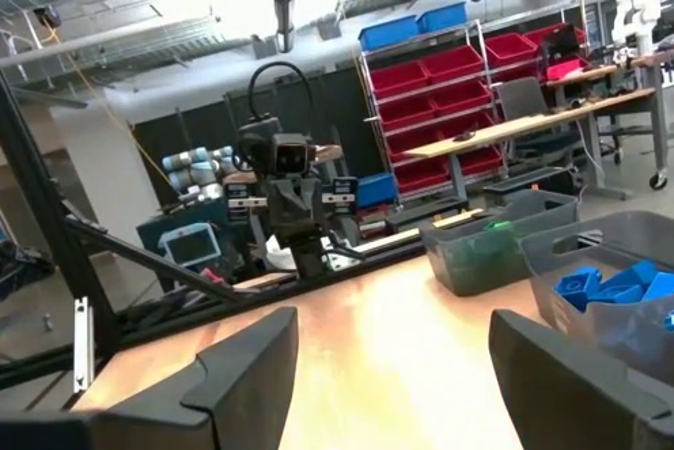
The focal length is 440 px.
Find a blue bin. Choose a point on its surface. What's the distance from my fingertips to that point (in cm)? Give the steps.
Where the fingertips would meet: at (402, 322), depth ≈ 10.9 cm
Blue bin: at (390, 33), depth ≈ 437.3 cm
Ahead = object depth − fingertip depth = 437.3 − 10.9 = 426.4 cm
Right of the fingertips ≈ 29.6 cm
Down from the fingertips ≈ -214.3 cm
Total distance = √(ahead² + right² + down²) = √(426.4² + 29.6² + (-214.3)²) = 478.1 cm
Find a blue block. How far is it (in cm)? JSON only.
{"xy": [578, 286], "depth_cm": 45.0}
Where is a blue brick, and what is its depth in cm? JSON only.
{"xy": [637, 276], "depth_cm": 40.1}
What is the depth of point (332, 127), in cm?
461.7
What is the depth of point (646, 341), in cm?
32.1
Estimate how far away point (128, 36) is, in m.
4.264
